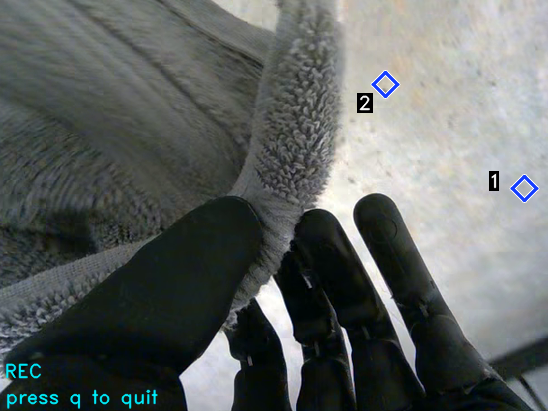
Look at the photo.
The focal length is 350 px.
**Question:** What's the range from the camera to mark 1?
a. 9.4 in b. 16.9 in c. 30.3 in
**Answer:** c.

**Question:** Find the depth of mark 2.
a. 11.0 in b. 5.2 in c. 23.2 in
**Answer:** c.

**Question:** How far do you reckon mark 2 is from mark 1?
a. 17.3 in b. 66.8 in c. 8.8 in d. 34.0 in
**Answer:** a.

